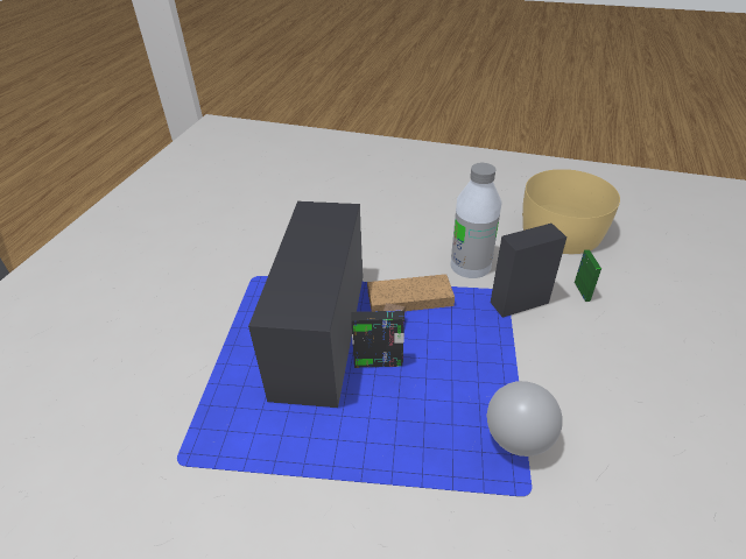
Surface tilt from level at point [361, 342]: 90 deg
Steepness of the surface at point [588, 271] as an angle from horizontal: 90 deg
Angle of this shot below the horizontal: 41 deg
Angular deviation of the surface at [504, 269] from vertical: 0 deg
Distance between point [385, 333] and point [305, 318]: 11 cm
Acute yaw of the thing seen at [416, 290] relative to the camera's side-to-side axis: 8 deg
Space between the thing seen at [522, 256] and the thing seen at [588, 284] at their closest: 5 cm
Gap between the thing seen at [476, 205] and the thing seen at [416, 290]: 3 cm
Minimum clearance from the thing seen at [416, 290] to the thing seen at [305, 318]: 1 cm
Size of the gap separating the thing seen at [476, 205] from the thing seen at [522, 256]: 5 cm
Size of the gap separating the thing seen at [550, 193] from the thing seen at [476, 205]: 8 cm
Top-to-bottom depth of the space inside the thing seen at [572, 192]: 6 cm
